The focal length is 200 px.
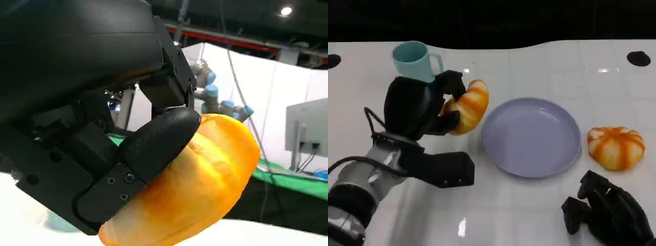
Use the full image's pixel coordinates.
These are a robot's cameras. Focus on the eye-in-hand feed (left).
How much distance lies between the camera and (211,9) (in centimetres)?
336.1

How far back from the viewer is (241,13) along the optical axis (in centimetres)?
329.3

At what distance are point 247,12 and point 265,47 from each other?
0.79 metres

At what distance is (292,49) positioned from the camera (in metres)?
3.54

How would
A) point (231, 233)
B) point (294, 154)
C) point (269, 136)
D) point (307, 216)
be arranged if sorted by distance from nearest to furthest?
point (231, 233) → point (307, 216) → point (294, 154) → point (269, 136)

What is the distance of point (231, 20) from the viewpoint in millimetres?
3478

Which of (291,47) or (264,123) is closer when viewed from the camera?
(264,123)

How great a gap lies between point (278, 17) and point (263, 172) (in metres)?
3.34

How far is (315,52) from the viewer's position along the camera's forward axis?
354.5 centimetres

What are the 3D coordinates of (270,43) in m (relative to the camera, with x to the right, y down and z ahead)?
(1.841, -1.428, 3.556)

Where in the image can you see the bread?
(205, 179)

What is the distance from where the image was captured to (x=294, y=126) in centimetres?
134.0

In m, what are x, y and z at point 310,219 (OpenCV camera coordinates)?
(0.506, 0.337, 0.703)

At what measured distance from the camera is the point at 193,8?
3432 mm

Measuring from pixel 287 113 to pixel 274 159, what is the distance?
2.132 ft

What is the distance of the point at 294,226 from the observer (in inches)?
27.84

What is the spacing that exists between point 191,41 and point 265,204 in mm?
3773

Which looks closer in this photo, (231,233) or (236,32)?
(231,233)
